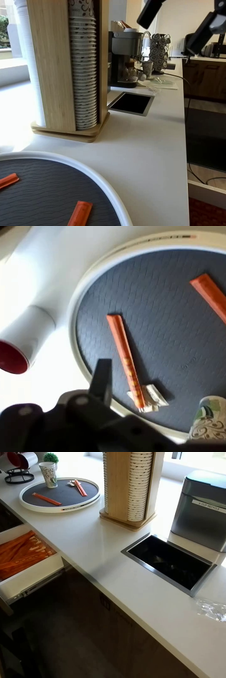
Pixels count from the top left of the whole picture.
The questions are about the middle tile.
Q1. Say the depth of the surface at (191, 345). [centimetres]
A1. Estimated at 50.4 centimetres.

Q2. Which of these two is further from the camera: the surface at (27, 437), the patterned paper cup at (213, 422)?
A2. That would be the patterned paper cup at (213, 422).

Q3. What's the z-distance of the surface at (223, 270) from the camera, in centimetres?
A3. About 40.3 centimetres from the camera.

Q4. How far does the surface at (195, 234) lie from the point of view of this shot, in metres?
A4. Approximately 0.391 metres.

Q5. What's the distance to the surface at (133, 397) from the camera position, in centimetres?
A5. Its depth is about 62.5 centimetres.

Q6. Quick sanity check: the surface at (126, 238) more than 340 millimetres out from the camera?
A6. yes

